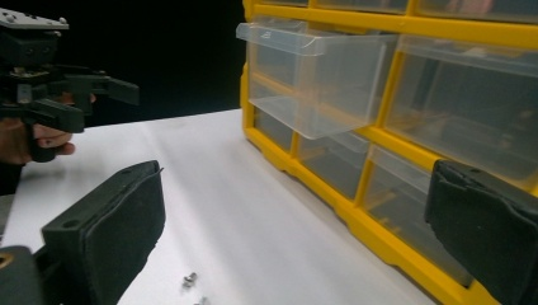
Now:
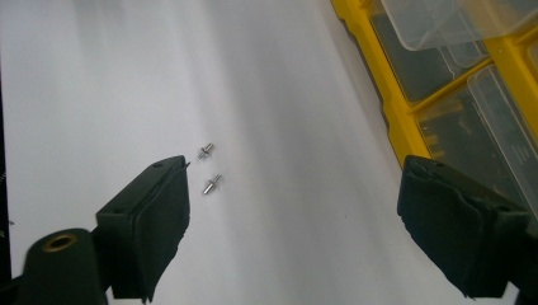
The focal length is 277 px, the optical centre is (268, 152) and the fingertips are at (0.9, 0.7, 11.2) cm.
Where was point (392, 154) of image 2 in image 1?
[363, 246]
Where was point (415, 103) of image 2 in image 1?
[353, 197]
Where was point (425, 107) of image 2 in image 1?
[362, 196]
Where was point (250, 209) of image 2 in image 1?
out of view
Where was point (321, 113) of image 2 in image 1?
[288, 230]
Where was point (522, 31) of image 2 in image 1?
[374, 115]
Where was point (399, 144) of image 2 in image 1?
[362, 234]
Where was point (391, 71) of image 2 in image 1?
[327, 185]
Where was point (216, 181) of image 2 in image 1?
[202, 303]
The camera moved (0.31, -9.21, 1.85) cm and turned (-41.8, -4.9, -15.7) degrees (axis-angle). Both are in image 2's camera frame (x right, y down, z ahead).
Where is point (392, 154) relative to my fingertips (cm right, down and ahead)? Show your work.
Same point in image 1: (363, 246)
Lens distortion: small
Without the rotation = (363, 246) rotated by (41.8, 4.9, 15.7) degrees = (389, 64)
Shift in y = 64 - 154 = -90 px
Pixels from centre = 64 - 152 = -88 px
Depth = (focal length × move down - pixels from centre × move ahead) / shift = (277 × (-9.21) - (-88) × 1.85) / (-90) = (-2551.17 - (-162.8)) / (-90) = -2388.37 / (-90) = 26.5 cm
Right of the camera = (x - centre x) × depth / focal length = (392 - 268) × 26.5 / 277 = 11.9 cm
Down from the camera = (y - centre y) × depth / focal length = (154 - 152) × 26.5 / 277 = 0.2 cm
Offset = (right, down, depth) - fingertips = (11.9, 0.2, 26.5) - (0.9, 0.7, 11.2) = (11.0, -0.5, 15.3) cm
Between the fingers? no
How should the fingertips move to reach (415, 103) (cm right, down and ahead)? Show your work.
Same point in image 1: (353, 197)
Lens distortion: small
Without the rotation = (353, 197) rotated by (41.8, 4.9, 15.7) degrees = (407, 8)
Shift in y = 8 - 103 = -95 px
Pixels from centre = 8 - 152 = -144 px
Depth = (focal length × move down - pixels from centre × move ahead) / shift = (277 × (-9.21) - (-144) × 1.85) / (-95) = (-2551.17 - (-266.4)) / (-95) = -2284.77 / (-95) = 24.1 cm
Right of the camera = (x - centre x) × depth / focal length = (415 - 268) × 24.1 / 277 = 12.8 cm
Down from the camera = (y - centre y) × depth / focal length = (103 - 152) × 24.1 / 277 = -4.3 cm
Offset = (right, down, depth) - fingertips = (12.8, -4.3, 24.1) - (0.9, 0.7, 11.2) = (11.9, -5.0, 12.9) cm
Between the fingers? no
